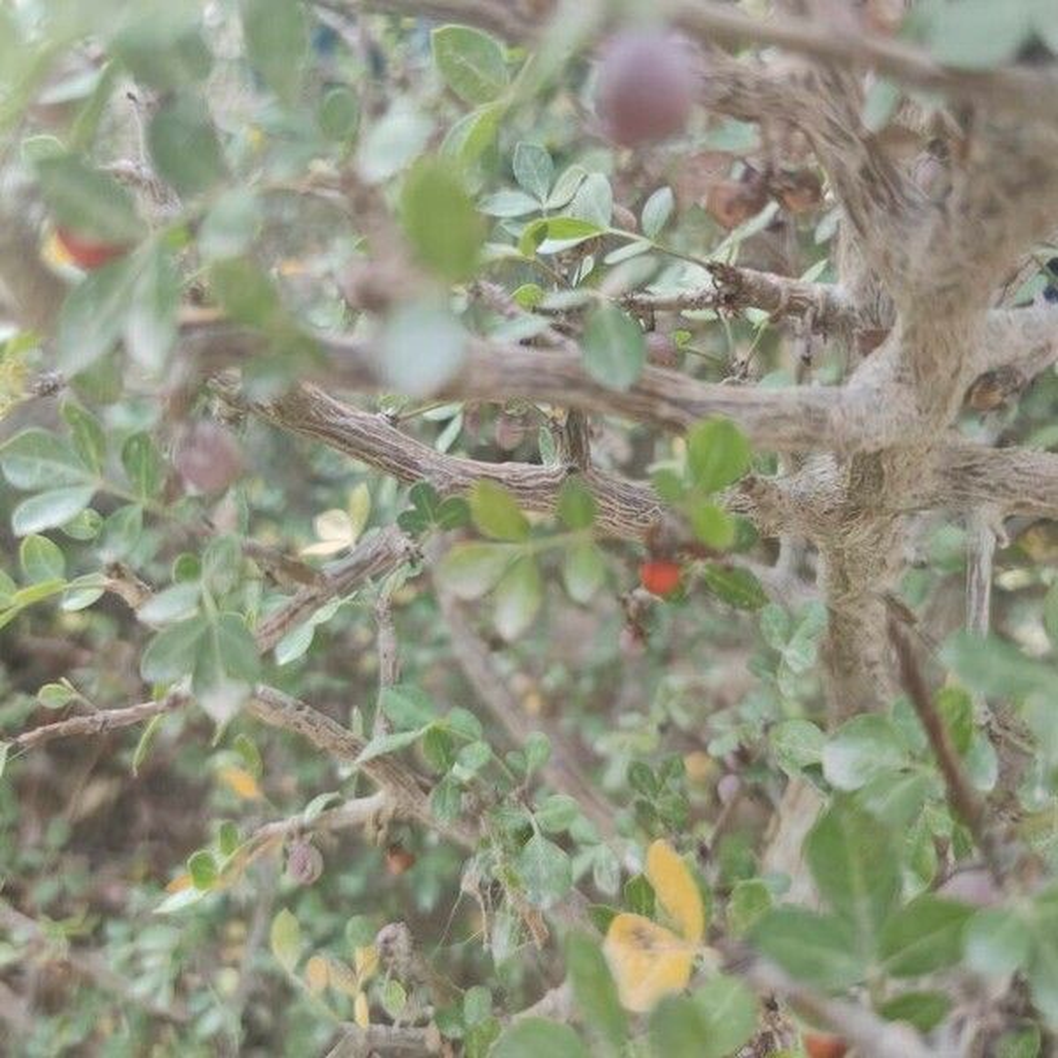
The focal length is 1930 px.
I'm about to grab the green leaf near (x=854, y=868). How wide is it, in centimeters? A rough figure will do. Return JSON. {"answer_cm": 1}
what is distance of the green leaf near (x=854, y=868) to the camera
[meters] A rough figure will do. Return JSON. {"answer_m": 0.23}
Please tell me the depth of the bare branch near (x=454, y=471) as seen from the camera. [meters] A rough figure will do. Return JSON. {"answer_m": 0.31}
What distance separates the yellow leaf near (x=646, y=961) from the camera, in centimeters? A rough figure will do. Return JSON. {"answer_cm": 25}
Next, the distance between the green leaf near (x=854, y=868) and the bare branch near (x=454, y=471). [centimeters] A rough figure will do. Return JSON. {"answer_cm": 11}
